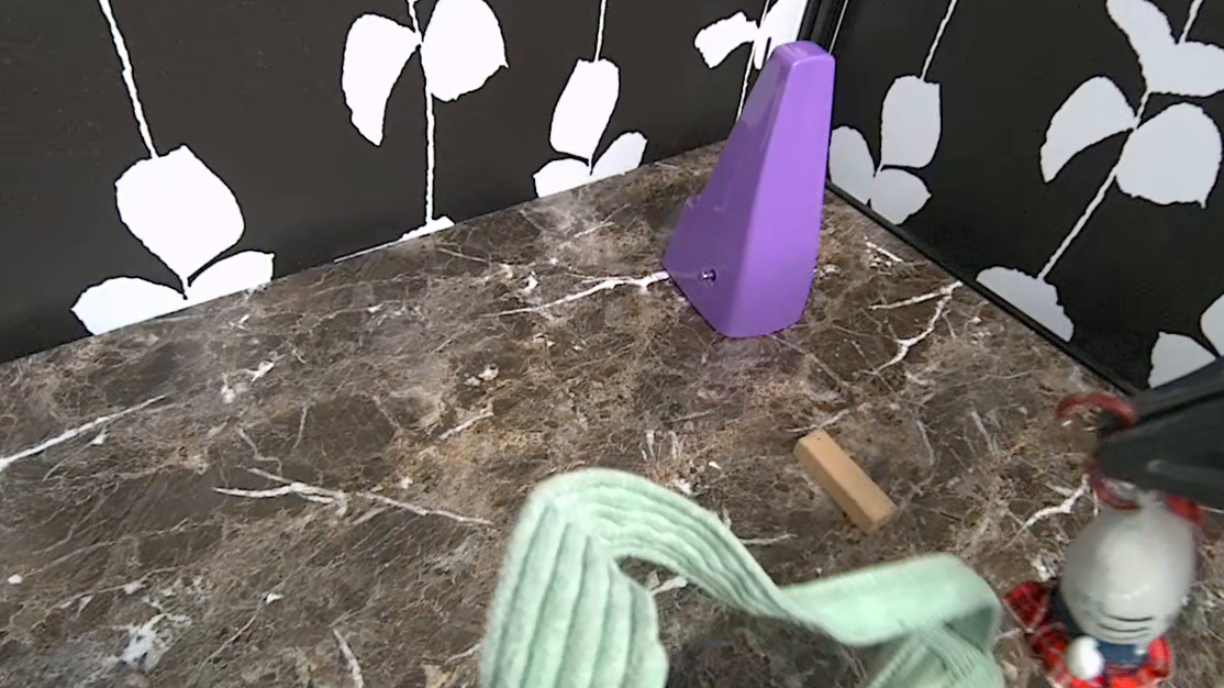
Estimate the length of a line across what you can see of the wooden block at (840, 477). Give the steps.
True size ≈ 7.6 cm
Edges: (803, 438), (883, 523)
Size in pixels = √((883 - 803)² + (523 - 438)²) = 117 px
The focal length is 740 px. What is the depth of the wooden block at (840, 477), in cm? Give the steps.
Distance = focal length × true size / size in pixels = 740 × 7.6 / 117 = 48.1 cm
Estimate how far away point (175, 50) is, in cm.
46.9
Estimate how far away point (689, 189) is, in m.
0.764
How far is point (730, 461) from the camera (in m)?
0.523
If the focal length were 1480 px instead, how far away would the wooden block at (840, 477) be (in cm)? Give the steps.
Distance = focal length × true size / size in pixels = 1480 × 7.6 / 117 = 96.1 cm
